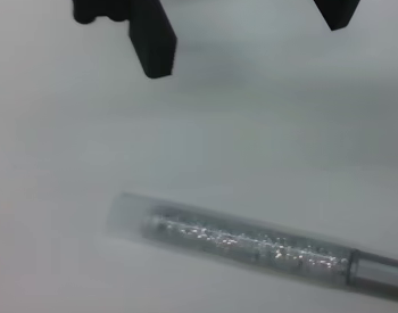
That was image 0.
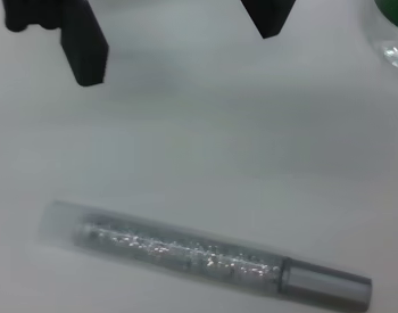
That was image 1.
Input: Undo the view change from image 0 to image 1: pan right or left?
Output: left
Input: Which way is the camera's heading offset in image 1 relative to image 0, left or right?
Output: right
